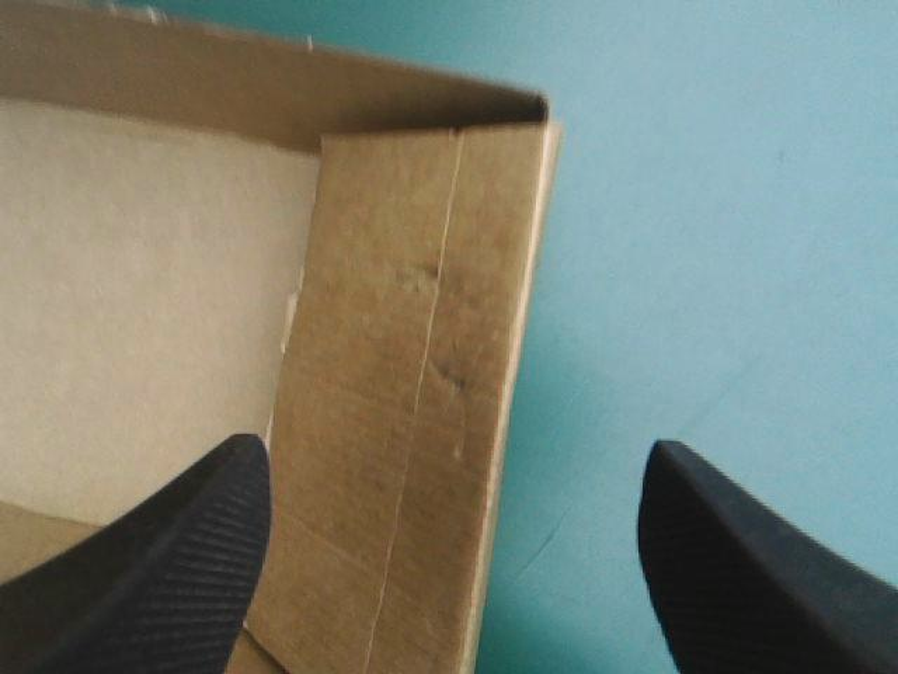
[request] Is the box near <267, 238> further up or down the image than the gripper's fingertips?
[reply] Up.
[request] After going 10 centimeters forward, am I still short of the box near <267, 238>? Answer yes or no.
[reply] Yes.
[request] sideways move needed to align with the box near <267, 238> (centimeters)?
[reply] left: 7.6
